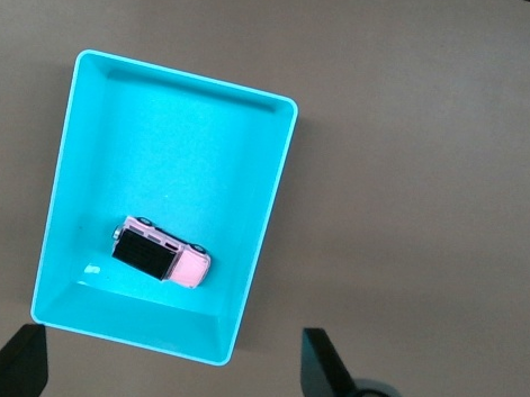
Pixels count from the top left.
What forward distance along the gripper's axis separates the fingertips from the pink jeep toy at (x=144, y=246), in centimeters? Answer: The pink jeep toy at (x=144, y=246): 37 centimeters.
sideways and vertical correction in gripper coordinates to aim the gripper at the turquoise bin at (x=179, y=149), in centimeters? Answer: Go 2 centimeters left and 5 centimeters up.
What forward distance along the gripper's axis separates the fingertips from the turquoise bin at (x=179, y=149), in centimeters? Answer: The turquoise bin at (x=179, y=149): 41 centimeters.
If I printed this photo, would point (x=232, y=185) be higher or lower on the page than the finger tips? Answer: In the photo, point (x=232, y=185) appears higher than the finger tips.
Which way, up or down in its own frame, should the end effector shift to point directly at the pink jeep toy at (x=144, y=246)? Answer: It's down in the gripper's frame.
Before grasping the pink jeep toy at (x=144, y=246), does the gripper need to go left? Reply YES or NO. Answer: YES.
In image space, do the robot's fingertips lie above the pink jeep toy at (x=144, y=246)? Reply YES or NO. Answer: NO.
